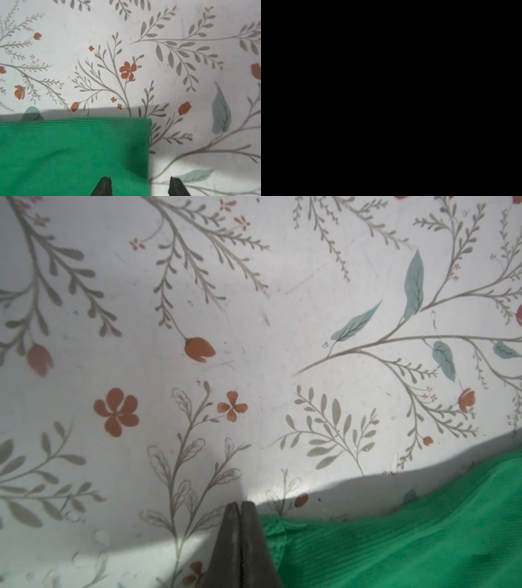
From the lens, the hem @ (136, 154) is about 0.12 meters away.
